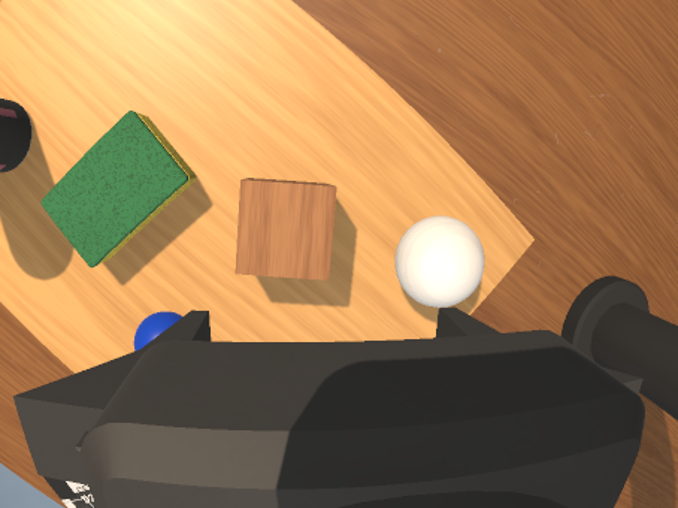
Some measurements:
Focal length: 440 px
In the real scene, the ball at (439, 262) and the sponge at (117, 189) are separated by 19.2 cm, point to point.
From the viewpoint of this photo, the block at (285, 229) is 23.4 cm away.
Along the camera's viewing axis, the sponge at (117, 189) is 23.6 cm out.
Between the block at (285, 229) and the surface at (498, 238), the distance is 16.0 cm.
